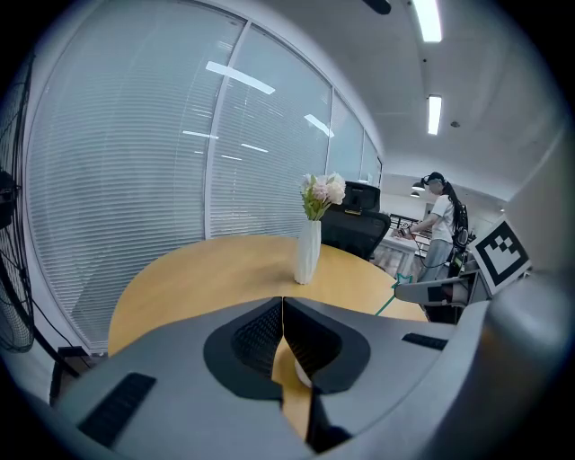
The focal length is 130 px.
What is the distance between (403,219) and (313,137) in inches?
162.17

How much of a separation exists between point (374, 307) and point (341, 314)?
0.387 meters

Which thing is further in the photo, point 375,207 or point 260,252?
point 375,207

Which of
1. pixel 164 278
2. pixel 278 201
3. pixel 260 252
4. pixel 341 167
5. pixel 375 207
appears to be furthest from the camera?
pixel 341 167

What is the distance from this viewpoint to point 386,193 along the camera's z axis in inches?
148.79

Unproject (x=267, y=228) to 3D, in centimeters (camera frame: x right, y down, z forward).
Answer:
(-15.0, -1.5, 102.2)

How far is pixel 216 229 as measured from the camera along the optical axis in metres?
0.756

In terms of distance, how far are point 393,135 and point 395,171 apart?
1079 mm

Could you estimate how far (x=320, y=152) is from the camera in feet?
4.016

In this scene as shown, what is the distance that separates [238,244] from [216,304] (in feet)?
1.402

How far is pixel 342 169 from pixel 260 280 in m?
1.747

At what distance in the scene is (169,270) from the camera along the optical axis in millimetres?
377

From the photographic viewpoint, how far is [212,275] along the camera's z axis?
1.345ft

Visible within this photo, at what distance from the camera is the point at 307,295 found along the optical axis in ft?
1.252

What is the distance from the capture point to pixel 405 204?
3.482 m

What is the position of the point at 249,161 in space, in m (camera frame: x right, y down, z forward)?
(-0.235, -0.434, 0.779)

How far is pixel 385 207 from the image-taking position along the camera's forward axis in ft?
12.856

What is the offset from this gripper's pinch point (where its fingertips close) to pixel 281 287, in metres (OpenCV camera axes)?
(-0.025, 0.125, 0.293)

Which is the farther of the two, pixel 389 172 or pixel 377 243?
pixel 389 172

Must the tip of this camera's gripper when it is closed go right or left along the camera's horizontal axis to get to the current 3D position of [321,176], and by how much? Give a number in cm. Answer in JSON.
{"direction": "right", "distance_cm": 8.1}

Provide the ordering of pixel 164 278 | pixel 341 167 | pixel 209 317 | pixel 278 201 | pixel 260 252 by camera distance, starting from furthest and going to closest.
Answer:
pixel 341 167 > pixel 278 201 > pixel 260 252 > pixel 164 278 > pixel 209 317

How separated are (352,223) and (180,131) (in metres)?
1.099

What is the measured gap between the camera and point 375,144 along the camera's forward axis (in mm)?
2433

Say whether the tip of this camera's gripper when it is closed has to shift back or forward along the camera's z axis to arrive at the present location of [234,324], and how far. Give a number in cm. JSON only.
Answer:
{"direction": "back", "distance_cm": 4.4}

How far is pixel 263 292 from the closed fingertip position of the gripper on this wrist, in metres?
0.303

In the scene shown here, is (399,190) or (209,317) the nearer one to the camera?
(209,317)

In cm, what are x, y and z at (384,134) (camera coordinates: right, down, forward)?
(269.2, -267.8, 281.9)
